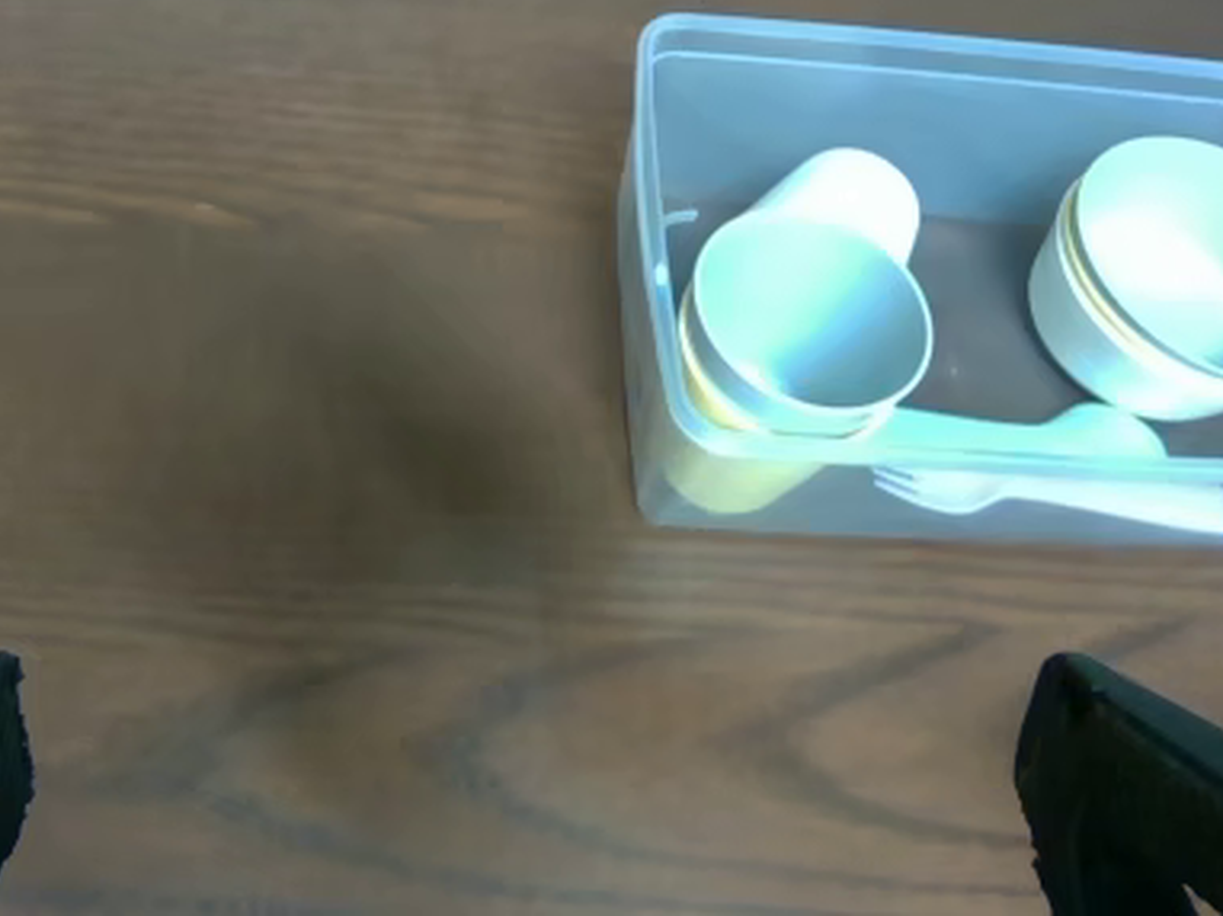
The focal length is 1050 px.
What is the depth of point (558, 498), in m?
0.402
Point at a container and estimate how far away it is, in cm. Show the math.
Location: (990, 113)
Edges: (1065, 539), (1082, 49)
Span in the image = √((1082 − 1065)² + (539 − 49)²) = 490 px
True span ≈ 19.4 cm
Depth = focal length × true span / span in the image = 1050 × 19.4 / 490 = 41.6 cm
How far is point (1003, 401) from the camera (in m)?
0.442
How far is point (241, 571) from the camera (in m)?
0.374
